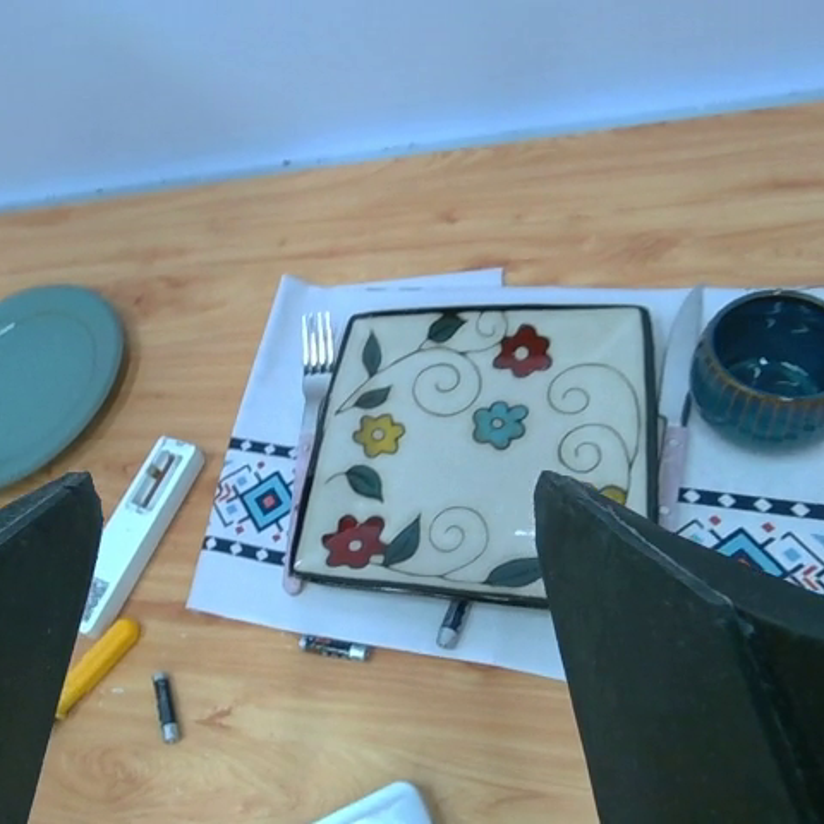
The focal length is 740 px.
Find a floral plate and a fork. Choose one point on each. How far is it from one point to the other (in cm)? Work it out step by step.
Floral plate: pixel (481, 395), depth ≈ 49.7 cm
Fork: pixel (320, 352), depth ≈ 56.2 cm
Offset in the image plane ≈ 11.4 cm
Depth offset = 56.2 - 49.7 = 6.5 cm
Straight-line distance = √(offset in the image plane² + depth offset²) = √(11.4² + 6.5²) = 13.1 cm
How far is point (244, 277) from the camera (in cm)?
65.6
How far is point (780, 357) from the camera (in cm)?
42.8
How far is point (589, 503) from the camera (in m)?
0.123
